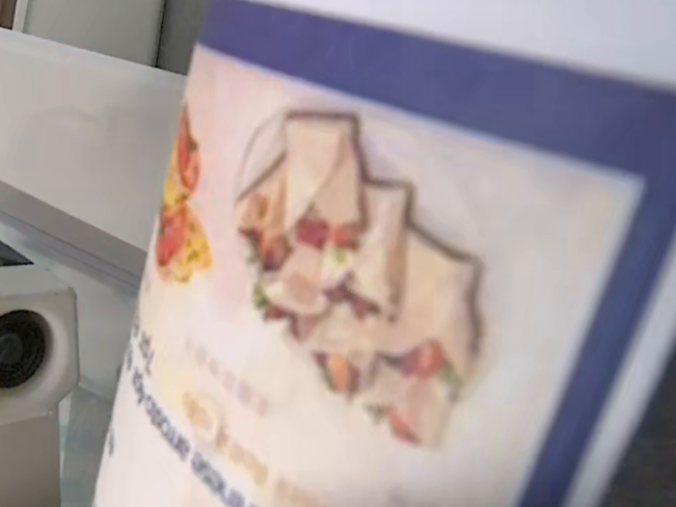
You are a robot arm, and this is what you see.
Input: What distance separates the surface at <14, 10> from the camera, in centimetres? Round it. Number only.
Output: 57
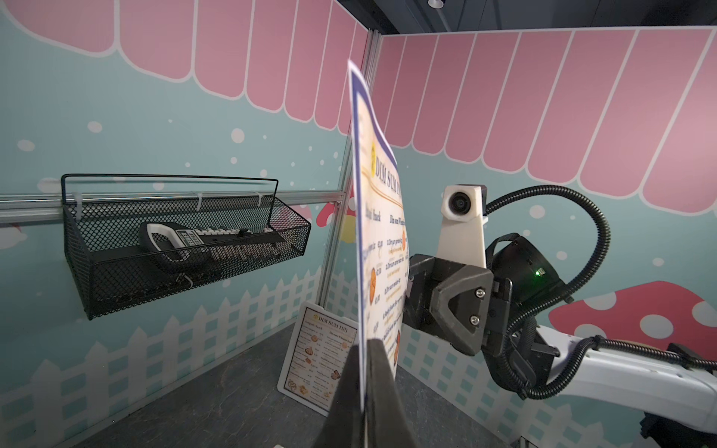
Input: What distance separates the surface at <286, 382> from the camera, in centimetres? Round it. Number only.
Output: 63
